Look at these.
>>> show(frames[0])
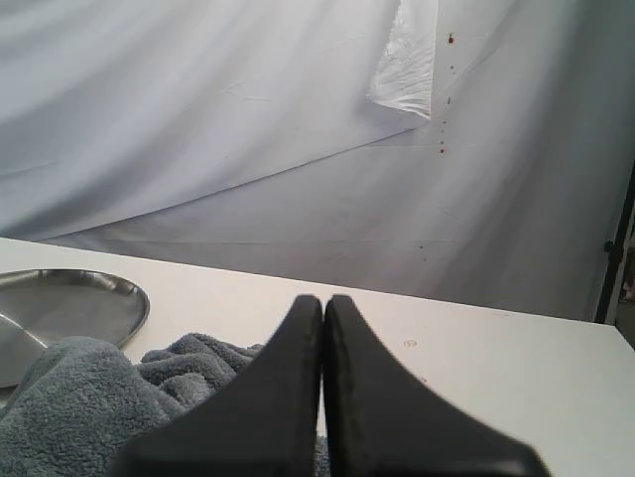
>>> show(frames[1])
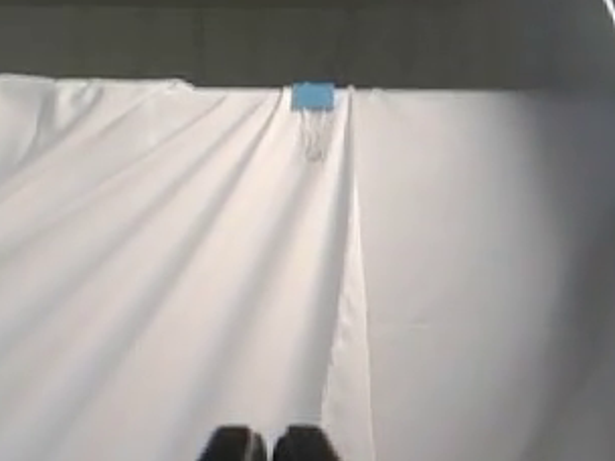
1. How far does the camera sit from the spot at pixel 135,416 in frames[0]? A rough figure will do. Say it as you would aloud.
Twenty-nine centimetres
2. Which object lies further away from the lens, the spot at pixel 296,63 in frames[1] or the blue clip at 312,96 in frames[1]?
The spot at pixel 296,63 in frames[1]
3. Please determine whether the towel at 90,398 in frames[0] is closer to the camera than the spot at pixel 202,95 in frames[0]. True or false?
True
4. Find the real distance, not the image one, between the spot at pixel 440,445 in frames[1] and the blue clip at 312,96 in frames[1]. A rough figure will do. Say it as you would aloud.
Forty-three centimetres
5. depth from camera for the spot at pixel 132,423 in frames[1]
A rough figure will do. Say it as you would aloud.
One hundred eleven centimetres
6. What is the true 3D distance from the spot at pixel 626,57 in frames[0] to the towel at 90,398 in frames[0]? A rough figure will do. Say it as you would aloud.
One hundred twenty-eight centimetres
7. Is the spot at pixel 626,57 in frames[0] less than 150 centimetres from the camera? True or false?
True
